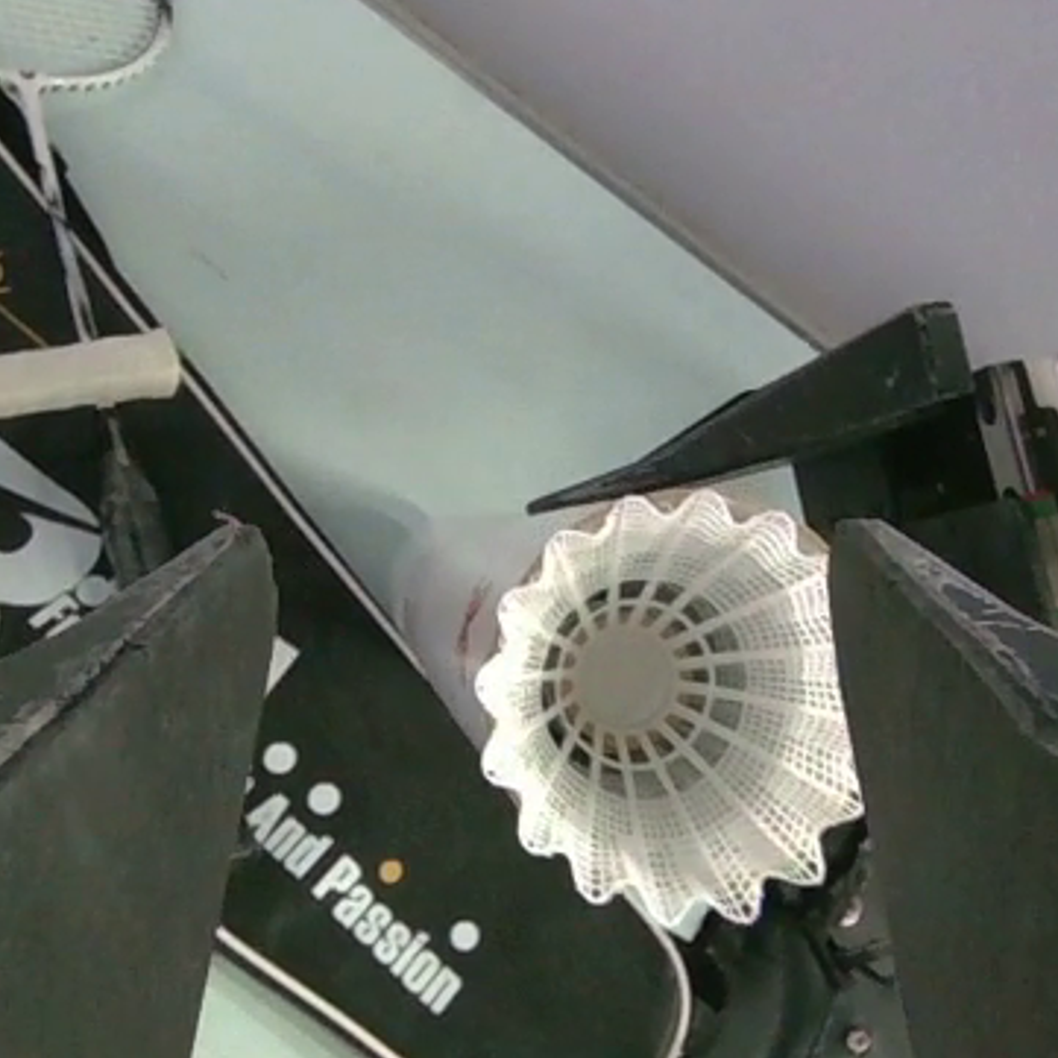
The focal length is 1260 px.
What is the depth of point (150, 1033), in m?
0.107
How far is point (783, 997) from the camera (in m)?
0.546
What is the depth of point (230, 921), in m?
0.469
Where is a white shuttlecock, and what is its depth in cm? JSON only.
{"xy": [672, 698], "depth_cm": 22.9}
